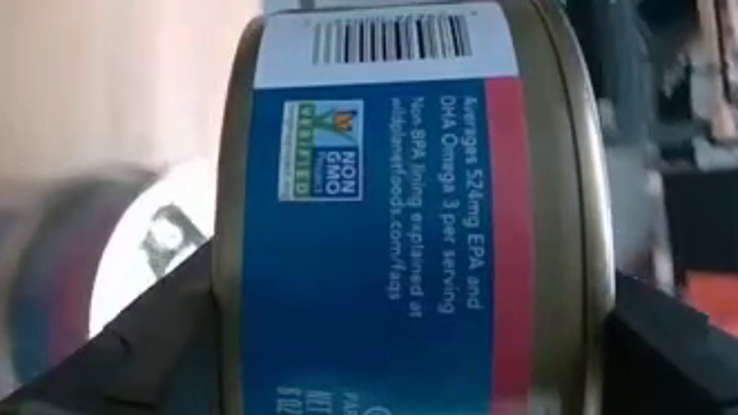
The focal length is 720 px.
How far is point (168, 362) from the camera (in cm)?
6.6
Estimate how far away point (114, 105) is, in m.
0.272
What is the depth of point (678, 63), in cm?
289.7
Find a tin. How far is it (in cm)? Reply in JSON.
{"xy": [413, 251], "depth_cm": 8.0}
